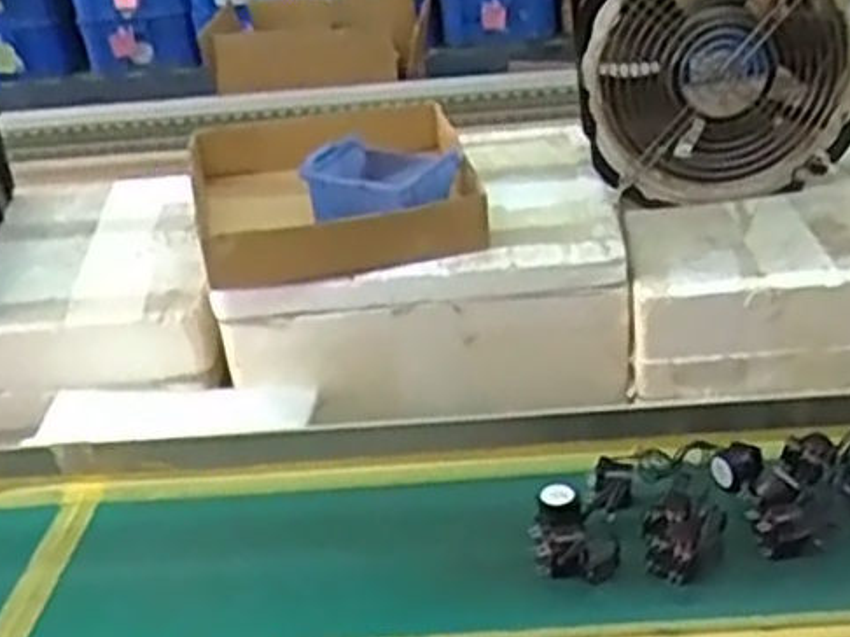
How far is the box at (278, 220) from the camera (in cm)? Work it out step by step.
Edges: (194, 212), (478, 175)
Real span ≈ 23.3 cm
Apparent span = sqrt((478 - 194)^2 + (212 - 175)^2) = 286 px
Focal length ≈ 1170 px
Distance = focal length * real span / apparent span = 1170 * 23.3 / 286 = 95.3 cm
